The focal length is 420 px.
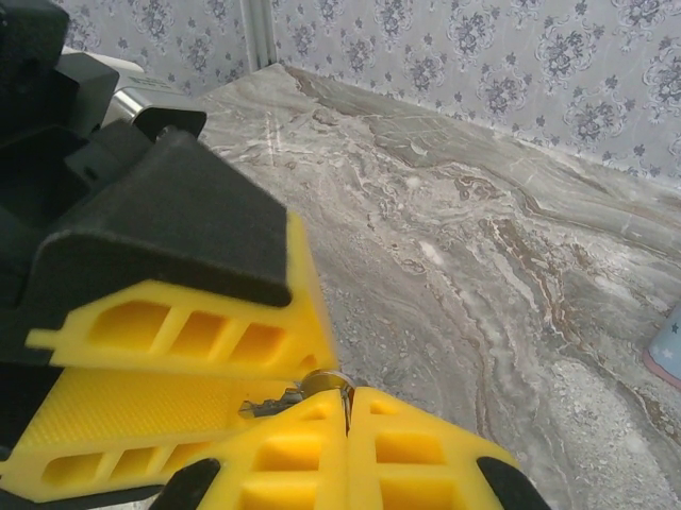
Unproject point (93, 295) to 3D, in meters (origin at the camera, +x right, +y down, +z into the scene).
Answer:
(-0.039, 0.006, 0.064)

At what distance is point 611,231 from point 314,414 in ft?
1.390

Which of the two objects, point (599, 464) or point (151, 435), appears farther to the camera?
point (599, 464)

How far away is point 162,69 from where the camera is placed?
623 millimetres

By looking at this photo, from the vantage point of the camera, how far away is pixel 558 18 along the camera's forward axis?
45.9 cm

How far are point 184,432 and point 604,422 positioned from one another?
0.281m

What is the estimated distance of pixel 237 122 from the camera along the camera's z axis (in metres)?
0.558

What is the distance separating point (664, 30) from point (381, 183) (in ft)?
1.043

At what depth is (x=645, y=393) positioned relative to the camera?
0.929 ft

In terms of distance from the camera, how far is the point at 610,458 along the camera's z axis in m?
0.253

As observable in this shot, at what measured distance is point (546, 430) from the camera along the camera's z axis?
265 millimetres

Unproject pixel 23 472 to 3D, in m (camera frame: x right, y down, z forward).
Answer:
(-0.061, 0.042, 0.079)

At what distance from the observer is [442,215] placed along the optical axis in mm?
419

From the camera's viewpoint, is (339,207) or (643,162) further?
(643,162)

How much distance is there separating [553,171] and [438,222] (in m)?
0.174

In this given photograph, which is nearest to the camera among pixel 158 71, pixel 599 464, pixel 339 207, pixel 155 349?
pixel 155 349

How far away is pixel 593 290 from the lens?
0.349 m
